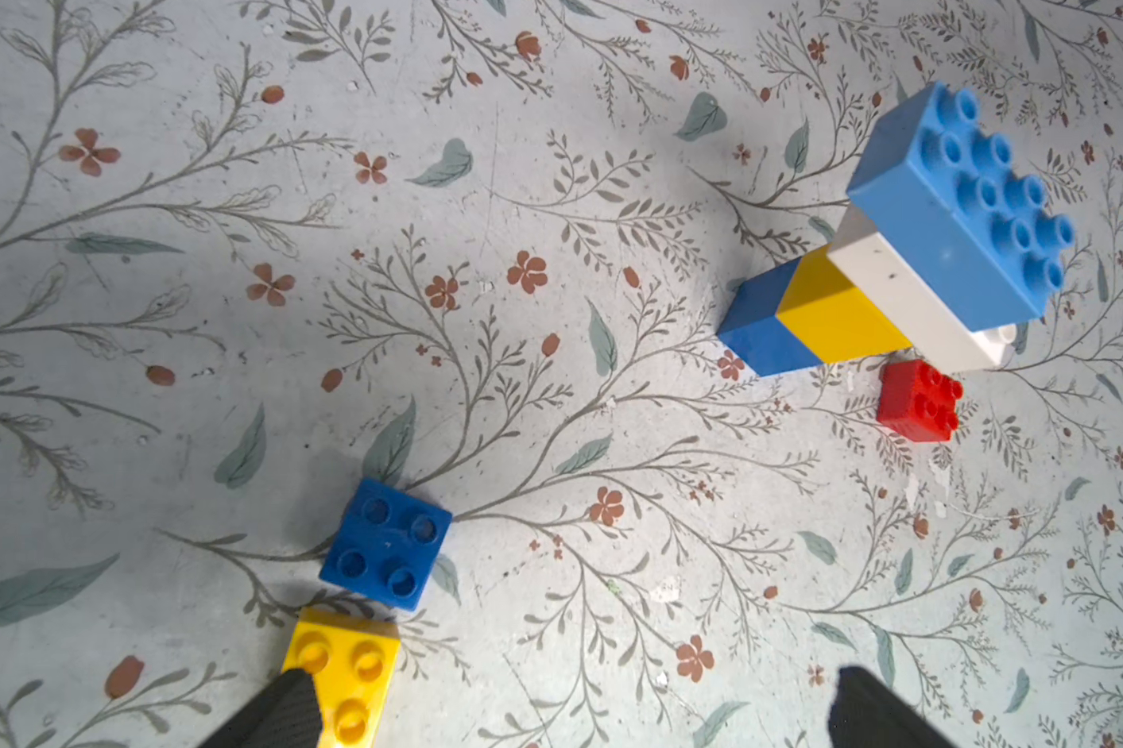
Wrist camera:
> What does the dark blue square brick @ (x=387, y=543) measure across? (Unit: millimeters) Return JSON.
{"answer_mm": 31}
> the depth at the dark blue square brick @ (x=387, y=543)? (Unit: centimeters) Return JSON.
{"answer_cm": 17.2}
